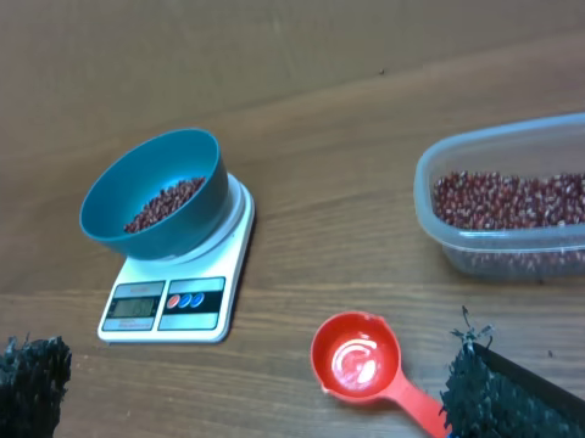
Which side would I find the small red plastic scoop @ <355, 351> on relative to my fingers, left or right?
right
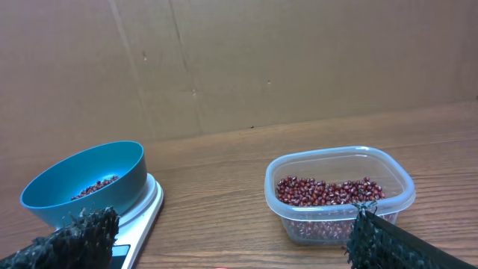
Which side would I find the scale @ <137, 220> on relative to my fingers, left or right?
left
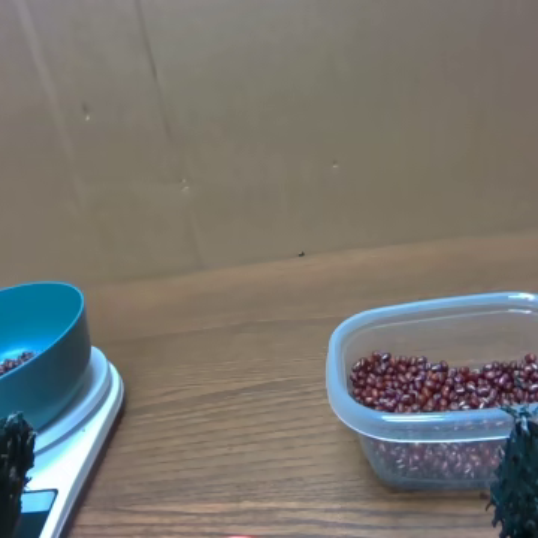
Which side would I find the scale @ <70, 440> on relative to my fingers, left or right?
left
